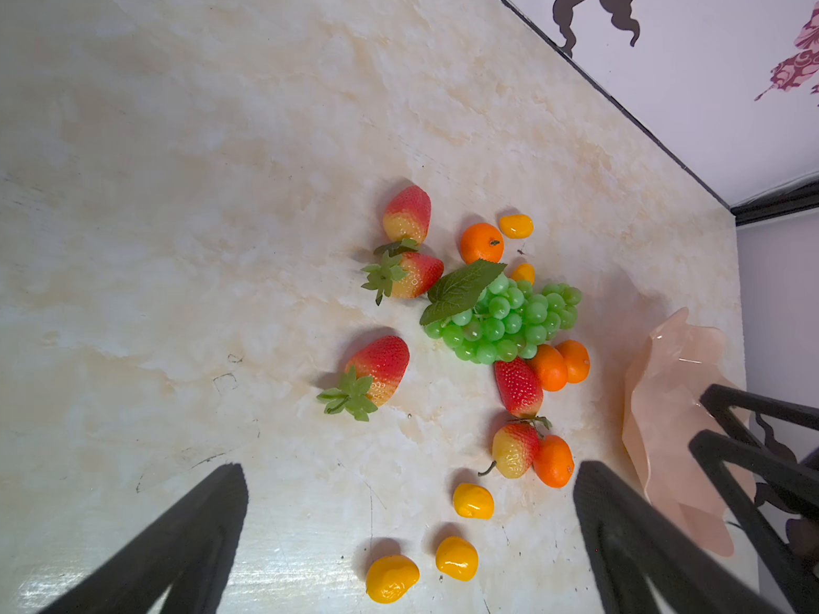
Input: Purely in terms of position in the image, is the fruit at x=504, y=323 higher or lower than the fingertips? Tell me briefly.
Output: The fruit at x=504, y=323 is higher in the image.
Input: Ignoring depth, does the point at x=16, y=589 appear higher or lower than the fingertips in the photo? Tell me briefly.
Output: In the photo, the point at x=16, y=589 appears lower than the fingertips.
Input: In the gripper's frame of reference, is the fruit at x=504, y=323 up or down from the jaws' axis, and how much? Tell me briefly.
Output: It's 8.0cm down.
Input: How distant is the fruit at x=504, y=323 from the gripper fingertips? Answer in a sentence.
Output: The distance from the fingertips to the fruit at x=504, y=323 is 23.5cm.
